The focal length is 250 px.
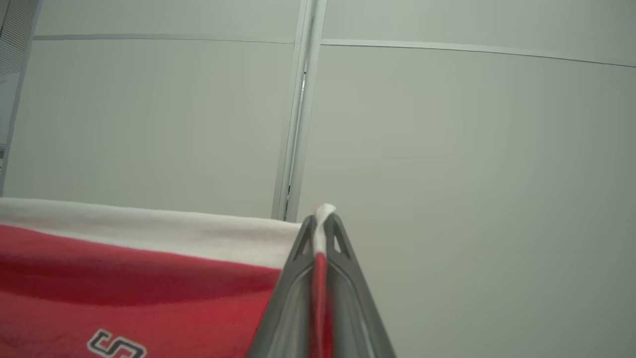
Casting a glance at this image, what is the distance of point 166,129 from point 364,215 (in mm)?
629

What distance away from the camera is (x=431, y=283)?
0.613 meters

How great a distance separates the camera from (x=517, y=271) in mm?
588

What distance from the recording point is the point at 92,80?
759 mm

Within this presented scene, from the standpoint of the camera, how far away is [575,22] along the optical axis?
1.887 ft

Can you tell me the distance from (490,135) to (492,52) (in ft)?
0.716

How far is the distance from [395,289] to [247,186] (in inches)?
18.77

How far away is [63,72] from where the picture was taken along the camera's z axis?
2.540 ft

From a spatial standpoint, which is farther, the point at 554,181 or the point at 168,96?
the point at 168,96

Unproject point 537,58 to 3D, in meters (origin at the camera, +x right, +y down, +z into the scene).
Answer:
(0.561, -0.360, 0.598)

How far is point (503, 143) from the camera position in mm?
602

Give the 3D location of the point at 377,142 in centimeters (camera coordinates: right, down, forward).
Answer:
(15.9, -15.0, 64.5)

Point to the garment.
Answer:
(124, 278)

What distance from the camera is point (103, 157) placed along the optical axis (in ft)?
2.424

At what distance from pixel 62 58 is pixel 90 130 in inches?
11.59

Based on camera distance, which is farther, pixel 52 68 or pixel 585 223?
pixel 52 68

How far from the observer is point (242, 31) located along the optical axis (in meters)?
0.704

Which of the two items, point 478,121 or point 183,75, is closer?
point 478,121
